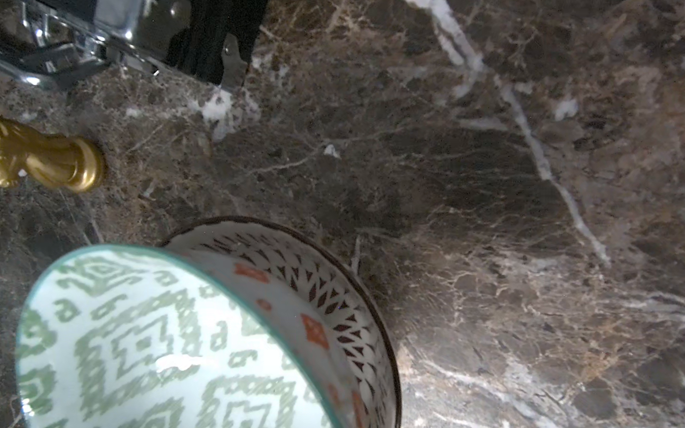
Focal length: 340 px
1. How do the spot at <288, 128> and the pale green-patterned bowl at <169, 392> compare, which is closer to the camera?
The pale green-patterned bowl at <169, 392>.
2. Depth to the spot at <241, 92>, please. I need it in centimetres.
18.3 centimetres.
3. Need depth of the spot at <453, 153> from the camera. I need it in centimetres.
15.3 centimetres.
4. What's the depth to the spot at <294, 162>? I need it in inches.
6.9 inches.
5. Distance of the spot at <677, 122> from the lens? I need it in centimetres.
12.9 centimetres.
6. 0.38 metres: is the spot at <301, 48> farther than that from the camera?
Nope.
